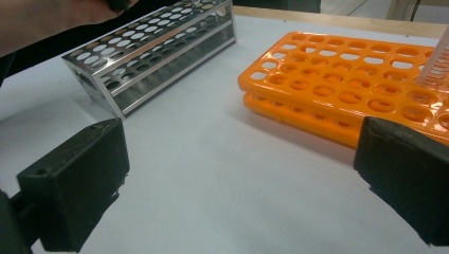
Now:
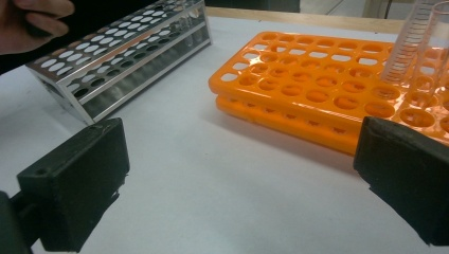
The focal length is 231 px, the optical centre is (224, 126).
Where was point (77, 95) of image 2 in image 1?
[109, 88]
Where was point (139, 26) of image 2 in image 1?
[168, 23]
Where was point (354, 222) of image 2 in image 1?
[384, 226]
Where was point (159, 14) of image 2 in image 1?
[188, 11]
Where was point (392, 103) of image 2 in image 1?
[429, 107]
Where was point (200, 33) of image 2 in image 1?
[226, 31]
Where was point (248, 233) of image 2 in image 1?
[275, 229]
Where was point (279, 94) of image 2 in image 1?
[309, 94]
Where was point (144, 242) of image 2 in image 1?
[173, 232]
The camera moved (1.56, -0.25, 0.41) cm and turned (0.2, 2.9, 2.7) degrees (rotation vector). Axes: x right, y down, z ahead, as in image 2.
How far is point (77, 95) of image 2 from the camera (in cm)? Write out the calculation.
Match in image 1: (109, 88)
Lens distortion: small
With the camera's turn undone = (109, 88) rotated by (-0.2, -2.9, -2.7) degrees = (92, 94)
Shift in x = 92 - 77 = 15 px
Pixels from centre = 92 - 224 = -132 px
Depth = (focal length * move right - pixels from centre * move ahead) / shift = (231 * 1.56 - (-132) * 0.41) / 15 = (360.36 - (-54.12)) / 15 = 414.48 / 15 = 27.6 cm
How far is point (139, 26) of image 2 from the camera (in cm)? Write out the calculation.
Match in image 1: (168, 23)
Lens distortion: small
With the camera's turn undone = (168, 23) rotated by (-0.2, -2.9, -2.7) degrees = (151, 26)
Shift in x = 151 - 139 = 12 px
Pixels from centre = 151 - 224 = -73 px
Depth = (focal length * move right - pixels from centre * move ahead) / shift = (231 * 1.56 - (-73) * 0.41) / 12 = (360.36 - (-29.93)) / 12 = 390.29 / 12 = 32.5 cm
